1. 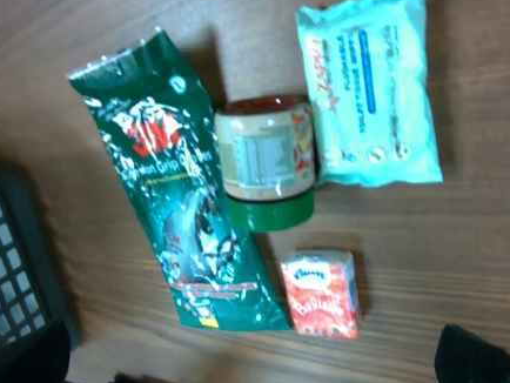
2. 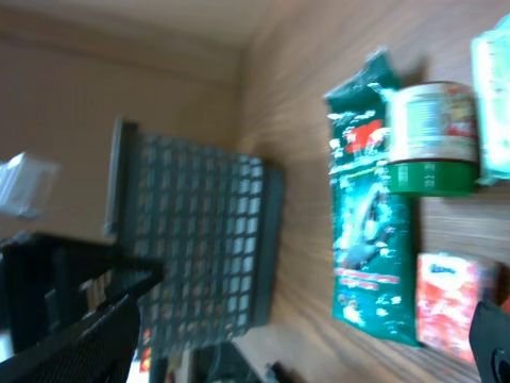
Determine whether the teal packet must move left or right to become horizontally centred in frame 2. Left.
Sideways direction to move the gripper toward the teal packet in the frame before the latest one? Right.
